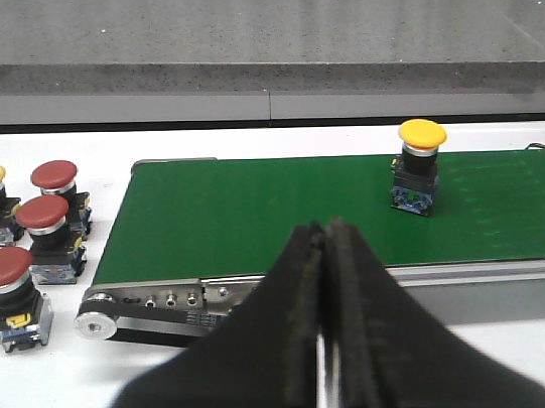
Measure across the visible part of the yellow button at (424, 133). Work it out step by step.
Physical size ≈ 3.8 cm
Opposite edges: (399, 133), (446, 133)
Apparent size = 446 - 399 = 47 px
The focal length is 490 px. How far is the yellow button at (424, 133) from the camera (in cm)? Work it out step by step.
Distance from the camera = focal length * physical size / apparent size = 490 * 3.8 / 47 = 39.6 cm
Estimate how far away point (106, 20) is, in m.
0.717
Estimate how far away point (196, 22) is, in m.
0.727
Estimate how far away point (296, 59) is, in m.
0.627
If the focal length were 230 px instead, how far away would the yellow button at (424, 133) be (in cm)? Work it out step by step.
Distance from the camera = focal length * physical size / apparent size = 230 * 3.8 / 47 = 18.6 cm
